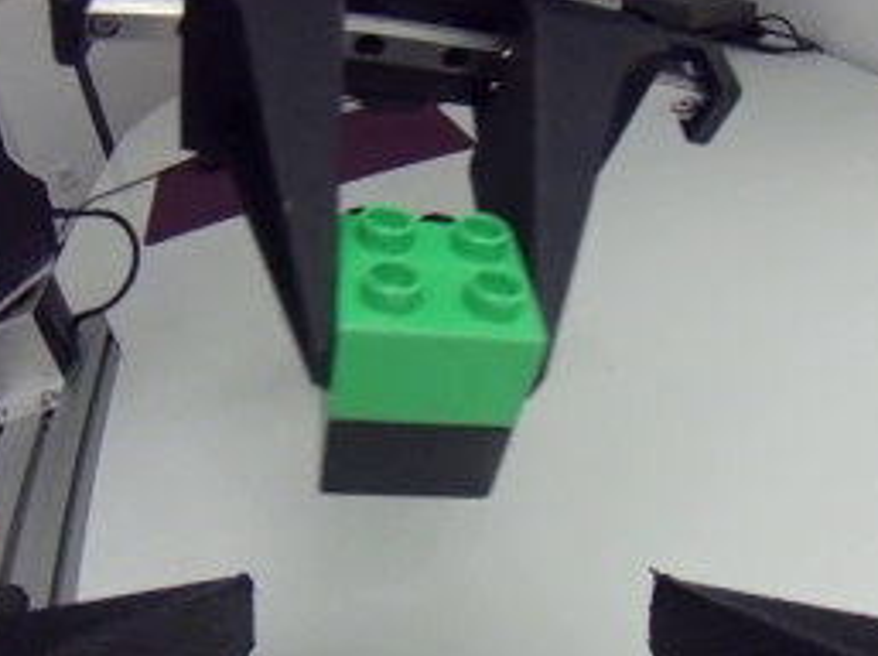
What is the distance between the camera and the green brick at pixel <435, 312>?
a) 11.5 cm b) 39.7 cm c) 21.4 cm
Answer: a) 11.5 cm
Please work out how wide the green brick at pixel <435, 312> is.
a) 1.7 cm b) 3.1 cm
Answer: b) 3.1 cm
